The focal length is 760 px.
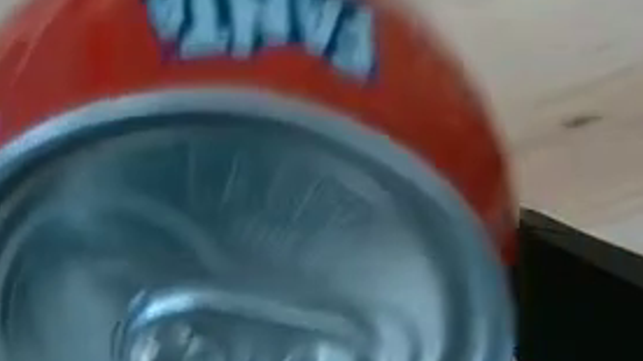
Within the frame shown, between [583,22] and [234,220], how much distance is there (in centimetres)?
14.6

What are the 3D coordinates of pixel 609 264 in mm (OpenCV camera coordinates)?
(34, 10, 101)

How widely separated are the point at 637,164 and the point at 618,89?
0.022 metres

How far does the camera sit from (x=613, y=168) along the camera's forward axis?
214 millimetres

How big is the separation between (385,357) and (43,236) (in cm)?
3.7

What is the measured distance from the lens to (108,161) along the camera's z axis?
6.8 cm

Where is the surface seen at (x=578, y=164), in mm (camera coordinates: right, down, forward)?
(65, -5, 213)

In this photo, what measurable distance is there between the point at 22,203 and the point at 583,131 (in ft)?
0.554

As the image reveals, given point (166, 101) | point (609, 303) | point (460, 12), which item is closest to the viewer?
point (166, 101)

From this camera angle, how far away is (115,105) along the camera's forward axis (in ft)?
0.214

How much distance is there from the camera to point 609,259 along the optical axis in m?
0.102

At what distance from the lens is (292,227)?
7.4 cm

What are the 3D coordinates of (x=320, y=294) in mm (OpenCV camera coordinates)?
(-1, 11, 77)

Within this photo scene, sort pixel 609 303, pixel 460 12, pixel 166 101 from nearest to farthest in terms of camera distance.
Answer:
pixel 166 101 < pixel 609 303 < pixel 460 12

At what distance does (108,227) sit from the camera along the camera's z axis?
0.232 feet

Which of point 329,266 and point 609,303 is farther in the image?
point 609,303

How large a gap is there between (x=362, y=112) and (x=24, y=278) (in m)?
0.037

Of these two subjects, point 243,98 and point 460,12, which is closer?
point 243,98

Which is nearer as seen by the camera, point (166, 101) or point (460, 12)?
point (166, 101)

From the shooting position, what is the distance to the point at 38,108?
0.066 meters

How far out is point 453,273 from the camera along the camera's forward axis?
0.079 metres

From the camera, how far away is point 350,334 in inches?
3.10
